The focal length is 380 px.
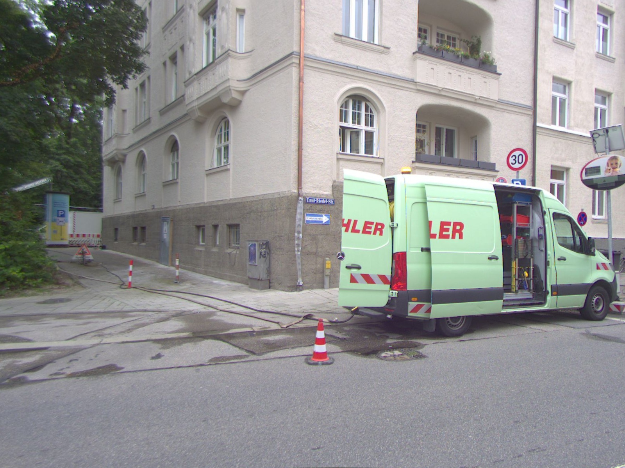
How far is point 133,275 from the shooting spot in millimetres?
14979

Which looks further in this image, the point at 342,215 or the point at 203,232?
the point at 203,232

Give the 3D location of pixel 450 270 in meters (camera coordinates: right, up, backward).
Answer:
(2.18, -0.55, -5.94)

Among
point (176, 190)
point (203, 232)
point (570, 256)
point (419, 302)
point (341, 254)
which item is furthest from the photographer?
point (176, 190)

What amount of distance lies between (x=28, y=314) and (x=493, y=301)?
29.8 feet

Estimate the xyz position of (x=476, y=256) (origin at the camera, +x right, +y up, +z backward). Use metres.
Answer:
(2.70, -0.35, -6.17)

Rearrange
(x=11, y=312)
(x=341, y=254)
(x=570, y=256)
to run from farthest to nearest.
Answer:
1. (x=11, y=312)
2. (x=570, y=256)
3. (x=341, y=254)

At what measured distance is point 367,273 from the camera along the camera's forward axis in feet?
18.8

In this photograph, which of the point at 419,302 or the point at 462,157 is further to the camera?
the point at 462,157

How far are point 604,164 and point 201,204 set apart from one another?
1337cm

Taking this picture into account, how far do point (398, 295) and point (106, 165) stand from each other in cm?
2816

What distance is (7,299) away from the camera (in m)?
10.5

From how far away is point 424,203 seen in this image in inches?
235

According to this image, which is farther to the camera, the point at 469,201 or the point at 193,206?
the point at 193,206

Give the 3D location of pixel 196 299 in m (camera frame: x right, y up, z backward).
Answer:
(-2.86, -1.57, -9.77)

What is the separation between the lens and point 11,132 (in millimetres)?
12772

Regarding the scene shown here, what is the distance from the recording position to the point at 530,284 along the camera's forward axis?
23.3 feet

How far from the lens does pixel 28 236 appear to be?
42.0 ft

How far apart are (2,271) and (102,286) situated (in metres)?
2.50

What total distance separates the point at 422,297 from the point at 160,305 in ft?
20.0

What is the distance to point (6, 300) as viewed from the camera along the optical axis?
10296 millimetres

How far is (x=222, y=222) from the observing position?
14.3 meters

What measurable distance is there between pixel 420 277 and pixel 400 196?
4.11ft
